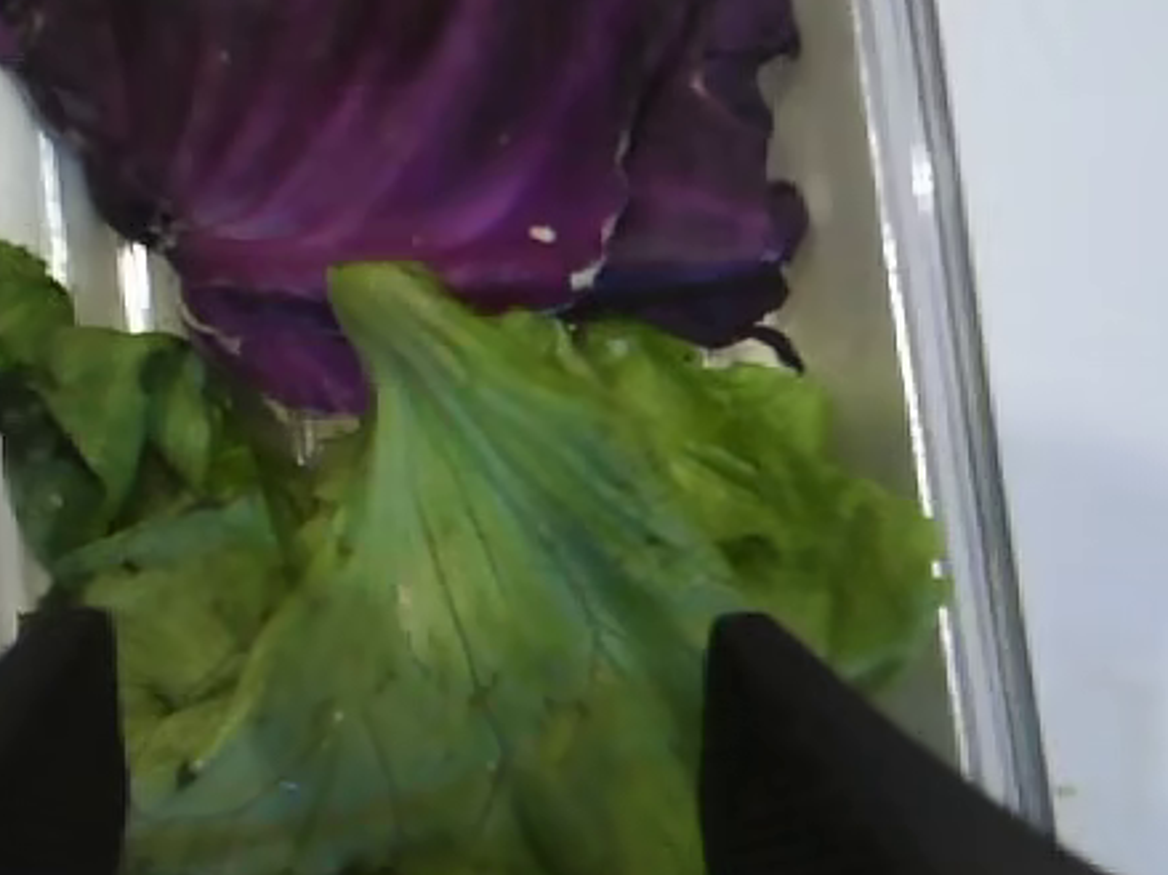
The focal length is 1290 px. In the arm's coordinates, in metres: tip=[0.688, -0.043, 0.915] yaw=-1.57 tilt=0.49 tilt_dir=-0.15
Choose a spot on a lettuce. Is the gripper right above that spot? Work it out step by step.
Lettuce: at (485, 634)
Going straight down, the gripper lands at: (378, 644)
Gap right in the image: about 0.014 m
Gap up in the image: about 0.001 m
Image right, in the arm's axes = (cos(yaw), sin(yaw)) = (cos(-1.57), sin(-1.57)) = (0.001, -1.000)
Image up, in the arm's axes = (-sin(yaw), cos(yaw)) = (1.000, 0.001)
Move = gap right * image right + gap up * image up = 0.014 * (0.001, -1.000) + 0.001 * (1.000, 0.001) = (0.001, -0.014) m
Target = tip + move = (0.688, -0.043) + (0.001, -0.014) = (0.689, -0.057) m
Length of the move = sqrt(0.001^2 + (-0.014)^2) = 0.014 m
Lined up (within 0.02 m)? 0.014 < 0.02, so yes
